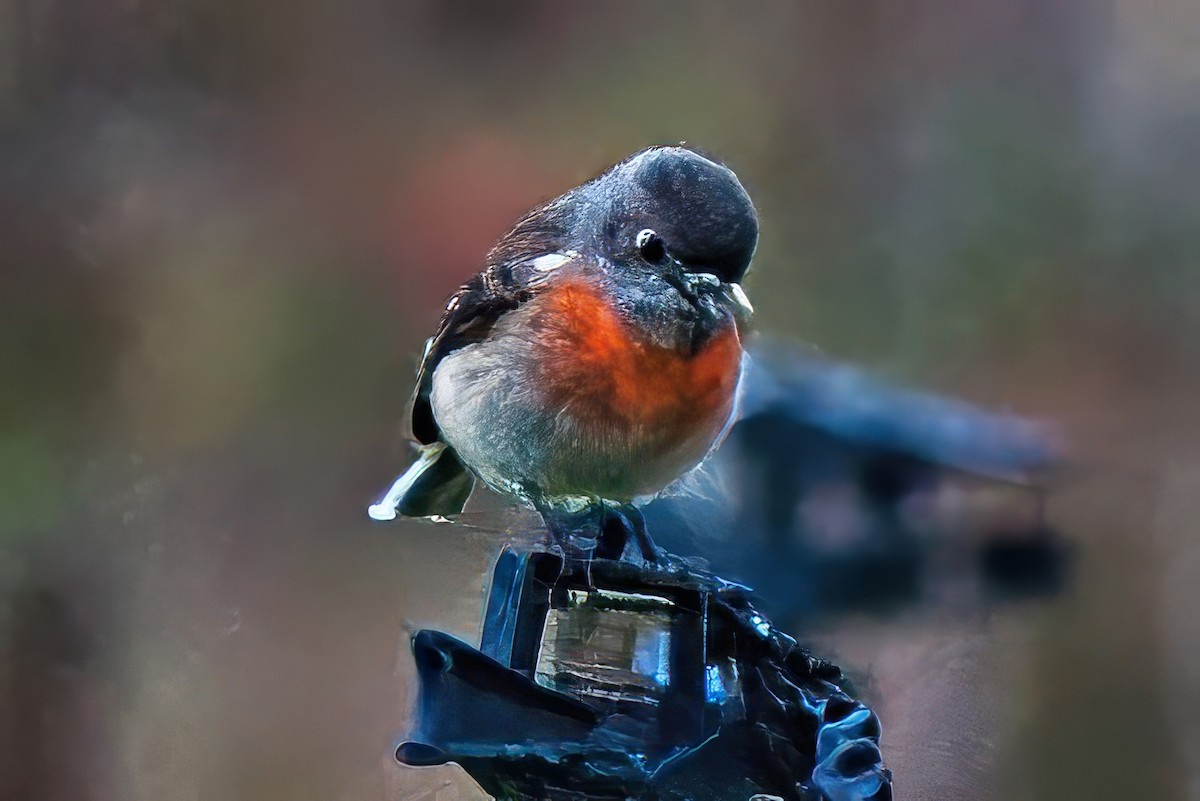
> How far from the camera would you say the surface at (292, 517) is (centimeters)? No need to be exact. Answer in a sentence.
The camera is separated from the surface at (292, 517) by 33 cm.
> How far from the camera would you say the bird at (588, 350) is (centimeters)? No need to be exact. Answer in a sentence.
The camera is separated from the bird at (588, 350) by 27 cm.
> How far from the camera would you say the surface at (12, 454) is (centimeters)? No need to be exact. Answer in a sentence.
The camera is separated from the surface at (12, 454) by 35 cm.
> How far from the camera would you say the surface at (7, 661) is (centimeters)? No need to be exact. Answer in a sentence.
The camera is separated from the surface at (7, 661) by 34 cm.
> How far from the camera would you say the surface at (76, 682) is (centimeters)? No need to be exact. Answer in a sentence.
The camera is separated from the surface at (76, 682) by 34 cm.
